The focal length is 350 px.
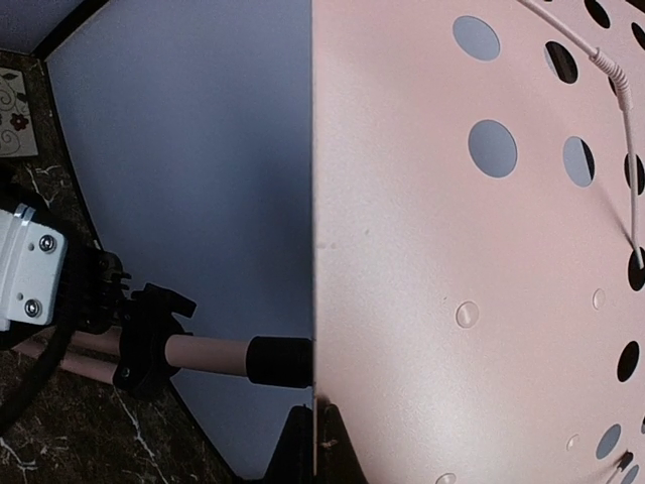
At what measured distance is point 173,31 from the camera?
0.54m

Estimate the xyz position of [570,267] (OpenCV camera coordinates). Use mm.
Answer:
(103, 10, 112)

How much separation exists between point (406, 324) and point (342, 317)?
0.02 metres

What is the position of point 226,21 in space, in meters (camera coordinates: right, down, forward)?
(-0.157, -0.399, 0.523)

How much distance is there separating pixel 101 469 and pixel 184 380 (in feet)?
0.95

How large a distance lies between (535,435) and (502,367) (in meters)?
0.04

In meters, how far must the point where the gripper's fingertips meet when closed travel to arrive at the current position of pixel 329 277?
0.04

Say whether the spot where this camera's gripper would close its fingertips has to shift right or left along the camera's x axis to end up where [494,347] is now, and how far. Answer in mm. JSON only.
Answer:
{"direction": "right", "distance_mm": 63}

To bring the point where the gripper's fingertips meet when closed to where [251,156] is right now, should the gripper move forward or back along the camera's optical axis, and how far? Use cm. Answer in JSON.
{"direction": "forward", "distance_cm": 47.6}

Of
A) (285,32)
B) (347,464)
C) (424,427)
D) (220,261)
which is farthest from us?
(220,261)

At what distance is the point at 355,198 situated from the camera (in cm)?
10.3

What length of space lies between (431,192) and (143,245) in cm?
64.5

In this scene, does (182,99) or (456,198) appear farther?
(182,99)

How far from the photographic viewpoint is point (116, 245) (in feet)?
2.09

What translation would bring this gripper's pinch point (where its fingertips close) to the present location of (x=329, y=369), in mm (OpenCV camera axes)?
(4, -15, 2)

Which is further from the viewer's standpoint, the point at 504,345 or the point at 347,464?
the point at 504,345

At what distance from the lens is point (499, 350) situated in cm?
10.5

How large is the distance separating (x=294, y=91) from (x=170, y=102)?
9.20 inches

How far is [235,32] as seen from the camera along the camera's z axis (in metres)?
0.53

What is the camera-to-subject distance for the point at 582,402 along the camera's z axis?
0.11m

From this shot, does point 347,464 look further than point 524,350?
No

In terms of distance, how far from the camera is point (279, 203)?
1.906ft

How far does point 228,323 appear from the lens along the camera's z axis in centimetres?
64.1

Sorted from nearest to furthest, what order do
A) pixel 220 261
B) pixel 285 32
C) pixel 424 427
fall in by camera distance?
pixel 424 427 → pixel 285 32 → pixel 220 261

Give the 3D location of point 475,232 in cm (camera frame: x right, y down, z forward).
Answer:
(5.3, -0.3, 10.5)

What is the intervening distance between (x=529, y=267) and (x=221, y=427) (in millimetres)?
784

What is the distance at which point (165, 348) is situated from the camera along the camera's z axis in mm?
174
